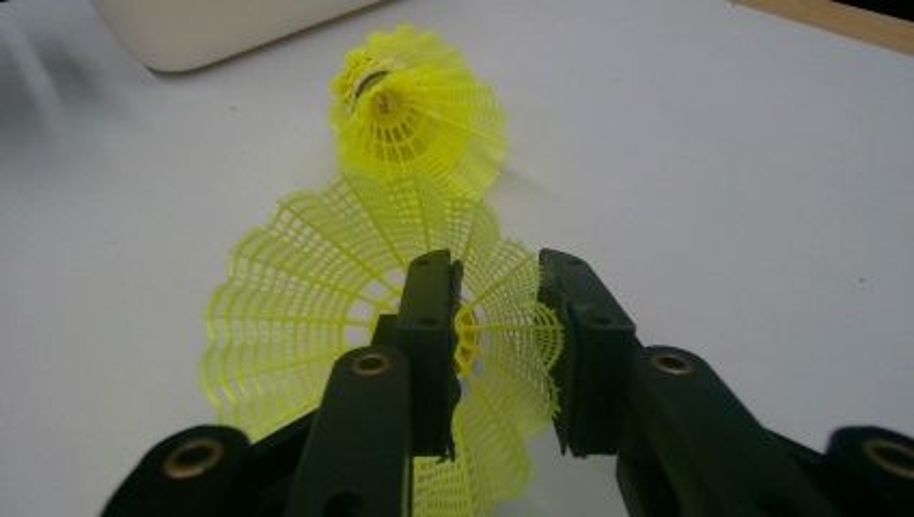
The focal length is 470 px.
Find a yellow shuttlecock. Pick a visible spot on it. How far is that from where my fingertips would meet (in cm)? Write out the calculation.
Where the fingertips would meet: pixel (493, 285), depth ≈ 11.2 cm
Yellow shuttlecock: pixel (417, 115), depth ≈ 20.3 cm
Forward = object depth - fingertip depth = 20.3 - 11.2 = 9.1 cm
Right of the fingertips ≈ -2.6 cm
Down from the fingertips ≈ -6.9 cm
Total distance = √(forward² + right² + down²) = √(9.1² + (-2.6)² + (-6.9)²) = 11.7 cm
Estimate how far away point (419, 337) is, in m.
0.075
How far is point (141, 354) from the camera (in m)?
0.161
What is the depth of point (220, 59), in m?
0.286
